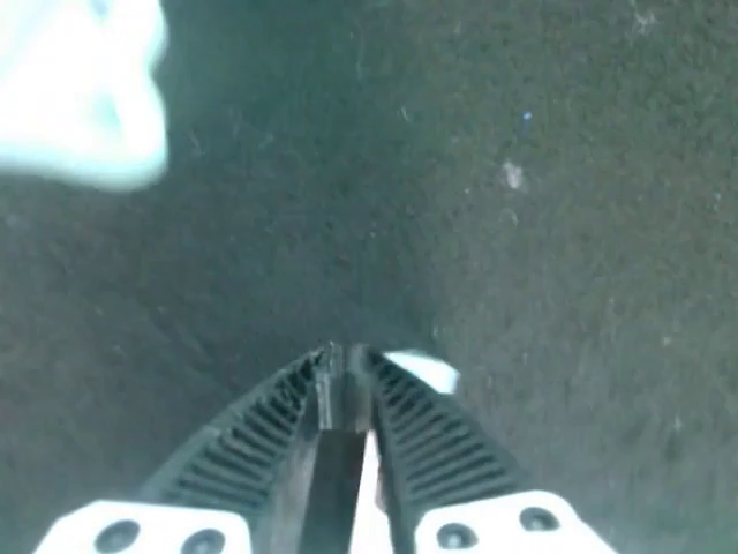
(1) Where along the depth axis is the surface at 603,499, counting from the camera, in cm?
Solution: 14.0 cm.
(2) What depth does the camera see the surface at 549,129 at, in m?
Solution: 0.143 m.
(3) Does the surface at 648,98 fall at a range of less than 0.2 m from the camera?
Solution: Yes.
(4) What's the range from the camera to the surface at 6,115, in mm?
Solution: 140 mm.
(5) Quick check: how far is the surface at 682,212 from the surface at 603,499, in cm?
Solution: 8.0 cm.
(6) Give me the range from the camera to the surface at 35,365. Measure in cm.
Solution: 14.1 cm.
